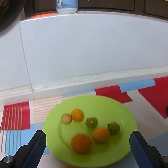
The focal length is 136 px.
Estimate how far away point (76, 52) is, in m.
0.36
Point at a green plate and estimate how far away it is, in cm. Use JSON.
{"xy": [118, 110], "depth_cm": 34.8}
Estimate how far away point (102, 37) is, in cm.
35.6
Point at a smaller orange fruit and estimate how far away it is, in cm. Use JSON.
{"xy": [101, 134], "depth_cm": 26.9}
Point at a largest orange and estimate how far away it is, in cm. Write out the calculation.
Location: (81, 143)
Endpoints: (70, 144), (91, 144)
Size in the image = 91 − 70 = 21 px
Physical size ≈ 4.0 cm
Distance from the camera = focal length × physical size / size in the image = 136 × 4.0 / 21 = 25.9 cm
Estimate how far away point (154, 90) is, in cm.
44.3
